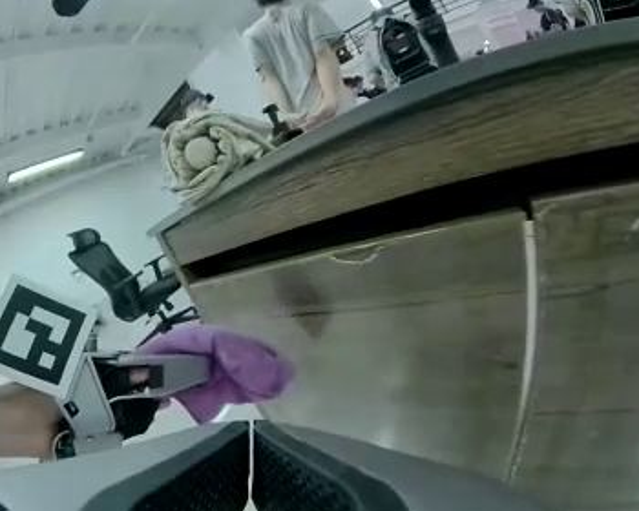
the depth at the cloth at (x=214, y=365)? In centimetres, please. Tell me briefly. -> The distance from the camera to the cloth at (x=214, y=365) is 23 centimetres.
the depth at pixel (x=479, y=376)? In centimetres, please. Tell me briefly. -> The distance from the camera to pixel (x=479, y=376) is 23 centimetres.
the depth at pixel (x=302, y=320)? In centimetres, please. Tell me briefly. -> The distance from the camera to pixel (x=302, y=320) is 29 centimetres.
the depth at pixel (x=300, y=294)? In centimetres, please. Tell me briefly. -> The distance from the camera to pixel (x=300, y=294) is 28 centimetres.
